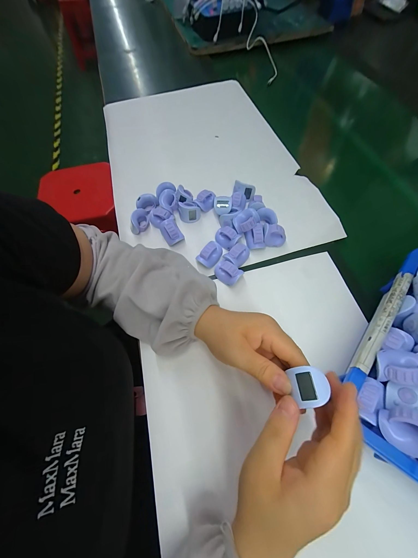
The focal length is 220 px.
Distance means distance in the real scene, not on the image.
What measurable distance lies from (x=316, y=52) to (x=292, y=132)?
53.1cm

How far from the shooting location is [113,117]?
2.038 feet

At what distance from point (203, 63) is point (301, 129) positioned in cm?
85.1

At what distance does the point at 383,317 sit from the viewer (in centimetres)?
23.9

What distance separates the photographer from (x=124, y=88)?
2.473 feet

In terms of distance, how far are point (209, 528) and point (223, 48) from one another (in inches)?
39.96

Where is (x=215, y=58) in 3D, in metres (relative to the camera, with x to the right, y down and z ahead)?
(0.022, -0.695, 0.686)

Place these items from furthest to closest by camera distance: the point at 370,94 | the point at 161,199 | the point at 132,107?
the point at 370,94, the point at 132,107, the point at 161,199

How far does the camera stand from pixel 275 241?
0.351 meters

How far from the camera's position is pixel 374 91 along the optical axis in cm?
110.5

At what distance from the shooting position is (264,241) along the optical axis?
1.132 feet

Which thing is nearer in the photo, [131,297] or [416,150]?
[131,297]

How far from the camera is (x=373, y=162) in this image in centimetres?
143.7

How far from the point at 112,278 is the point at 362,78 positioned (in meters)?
1.530

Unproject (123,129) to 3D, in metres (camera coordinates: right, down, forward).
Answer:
(-0.264, -0.462, 0.671)

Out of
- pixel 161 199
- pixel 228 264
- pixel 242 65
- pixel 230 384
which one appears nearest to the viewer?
pixel 230 384

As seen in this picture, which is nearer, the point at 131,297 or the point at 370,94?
the point at 131,297

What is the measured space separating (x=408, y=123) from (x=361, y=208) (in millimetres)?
584

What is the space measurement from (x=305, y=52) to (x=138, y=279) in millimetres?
1011

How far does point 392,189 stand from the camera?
145.8cm

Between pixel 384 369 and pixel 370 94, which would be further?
pixel 370 94

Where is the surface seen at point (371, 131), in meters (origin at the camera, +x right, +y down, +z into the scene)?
(0.964, -0.874, 1.288)

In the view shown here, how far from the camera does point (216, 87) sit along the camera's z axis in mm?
596
